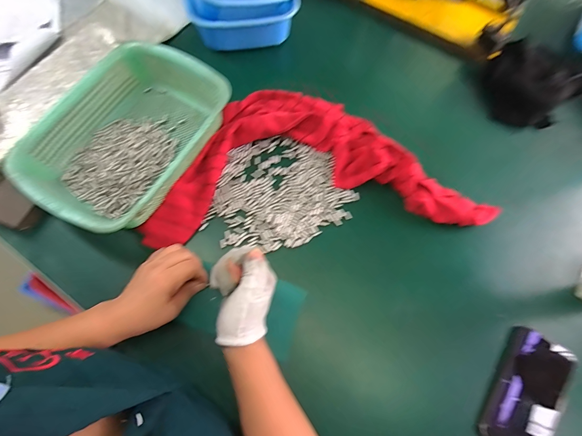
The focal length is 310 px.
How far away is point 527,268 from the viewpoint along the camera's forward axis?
19.12 inches

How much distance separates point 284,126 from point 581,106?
0.619 metres

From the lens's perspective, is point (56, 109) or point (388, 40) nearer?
point (56, 109)

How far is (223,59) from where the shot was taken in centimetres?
63.1

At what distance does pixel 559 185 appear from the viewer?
1.758 ft

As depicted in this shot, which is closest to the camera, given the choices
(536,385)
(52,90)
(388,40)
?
(536,385)

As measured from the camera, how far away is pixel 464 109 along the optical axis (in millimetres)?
608

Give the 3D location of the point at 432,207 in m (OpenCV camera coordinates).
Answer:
(0.218, -0.016, 0.470)

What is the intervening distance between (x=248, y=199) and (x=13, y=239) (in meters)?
0.349

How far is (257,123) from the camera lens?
0.505 meters

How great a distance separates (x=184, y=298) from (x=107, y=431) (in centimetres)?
18.6

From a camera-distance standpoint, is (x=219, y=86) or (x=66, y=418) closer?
(x=66, y=418)

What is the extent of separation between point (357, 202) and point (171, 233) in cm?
29.7

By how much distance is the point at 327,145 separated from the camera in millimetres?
522

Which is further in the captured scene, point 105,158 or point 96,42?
point 96,42

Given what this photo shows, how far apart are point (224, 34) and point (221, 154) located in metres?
0.259

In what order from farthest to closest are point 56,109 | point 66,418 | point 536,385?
point 56,109, point 536,385, point 66,418

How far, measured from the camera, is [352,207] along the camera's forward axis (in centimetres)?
49.9

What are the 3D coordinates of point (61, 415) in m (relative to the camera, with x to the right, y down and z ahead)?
(-0.150, 0.129, 0.201)

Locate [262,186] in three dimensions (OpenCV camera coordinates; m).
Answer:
(-0.048, -0.053, 0.508)

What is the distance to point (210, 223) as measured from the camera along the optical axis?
481mm

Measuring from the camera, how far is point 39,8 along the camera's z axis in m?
0.616

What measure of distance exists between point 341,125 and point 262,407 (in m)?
0.422
